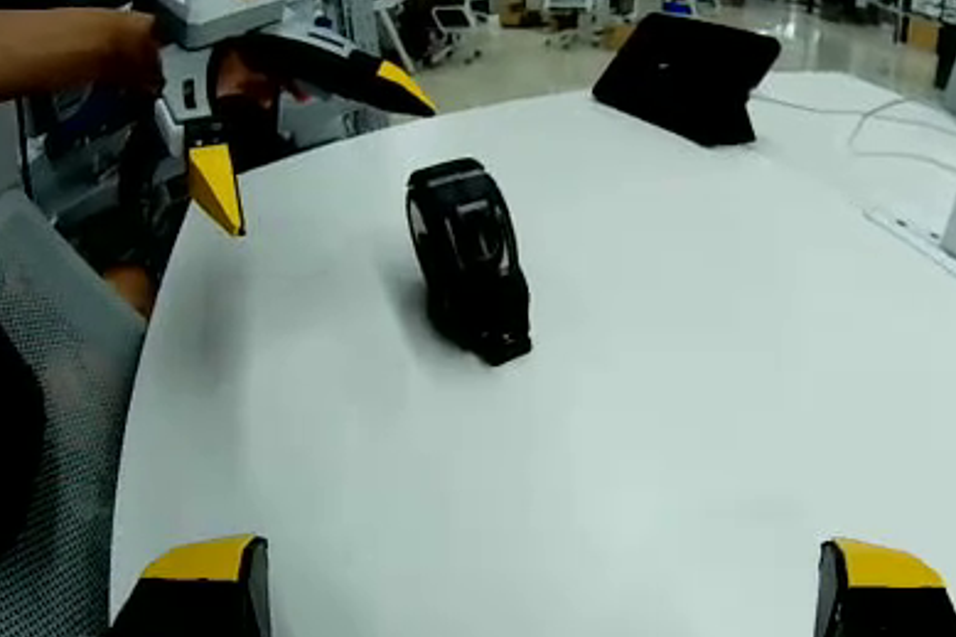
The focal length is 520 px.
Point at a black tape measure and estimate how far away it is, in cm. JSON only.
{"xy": [458, 217], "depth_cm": 25.6}
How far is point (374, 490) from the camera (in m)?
0.210
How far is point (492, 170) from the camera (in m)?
0.478
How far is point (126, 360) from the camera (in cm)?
28.9
